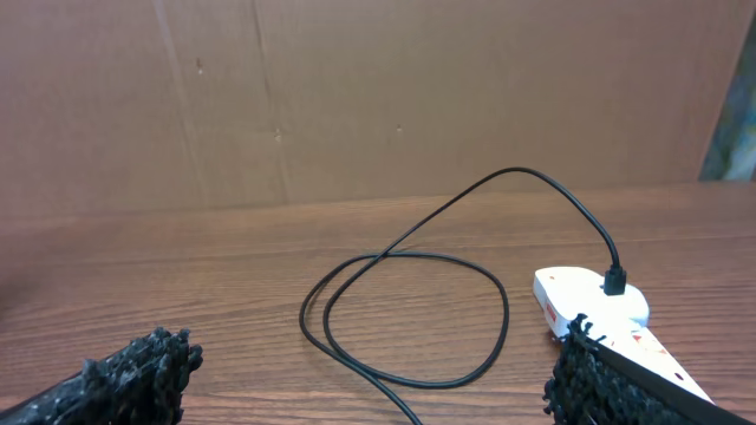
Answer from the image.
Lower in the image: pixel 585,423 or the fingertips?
pixel 585,423
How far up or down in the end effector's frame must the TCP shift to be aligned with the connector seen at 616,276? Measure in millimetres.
95 millimetres down
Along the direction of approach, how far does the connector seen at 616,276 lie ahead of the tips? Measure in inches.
6.8 inches
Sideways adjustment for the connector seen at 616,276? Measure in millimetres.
183 millimetres to the right
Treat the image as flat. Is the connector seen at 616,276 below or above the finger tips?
above
